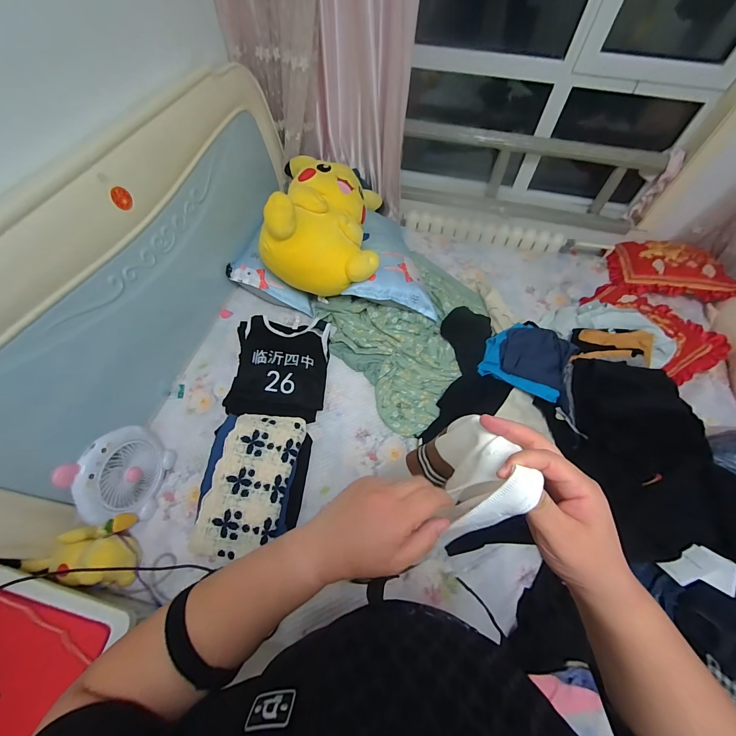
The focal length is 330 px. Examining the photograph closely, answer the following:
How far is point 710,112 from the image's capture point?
1419mm

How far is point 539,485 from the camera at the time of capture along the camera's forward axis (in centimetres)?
27.6

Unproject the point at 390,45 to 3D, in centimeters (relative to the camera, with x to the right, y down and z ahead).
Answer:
(8.8, -126.4, 128.8)

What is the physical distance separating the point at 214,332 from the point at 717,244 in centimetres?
248.7

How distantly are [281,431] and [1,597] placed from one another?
0.702 meters

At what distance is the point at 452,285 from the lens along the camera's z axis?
1564mm

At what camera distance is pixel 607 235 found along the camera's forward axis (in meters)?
1.754

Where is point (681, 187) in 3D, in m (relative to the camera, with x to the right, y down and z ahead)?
(1.519, -0.872, 1.589)

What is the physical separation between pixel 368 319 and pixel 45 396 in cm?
105.3

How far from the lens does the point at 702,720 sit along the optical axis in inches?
9.69

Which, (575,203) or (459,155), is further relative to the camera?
(459,155)

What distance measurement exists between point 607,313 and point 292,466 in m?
1.354

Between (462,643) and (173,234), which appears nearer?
(462,643)

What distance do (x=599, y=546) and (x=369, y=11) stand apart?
1.781 m

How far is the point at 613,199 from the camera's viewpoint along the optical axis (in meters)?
1.950

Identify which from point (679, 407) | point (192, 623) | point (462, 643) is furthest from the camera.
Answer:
point (679, 407)

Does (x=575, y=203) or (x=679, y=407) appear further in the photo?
(x=575, y=203)

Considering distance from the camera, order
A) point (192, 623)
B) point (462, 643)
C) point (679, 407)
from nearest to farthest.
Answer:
point (192, 623) → point (462, 643) → point (679, 407)

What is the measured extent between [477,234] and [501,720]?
1.965 metres

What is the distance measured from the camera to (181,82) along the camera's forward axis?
48.71 inches

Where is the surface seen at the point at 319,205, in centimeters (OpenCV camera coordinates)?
(-18.2, -60.9, 122.7)

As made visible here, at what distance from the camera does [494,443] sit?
0.327 meters

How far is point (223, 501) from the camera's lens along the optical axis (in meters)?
0.936
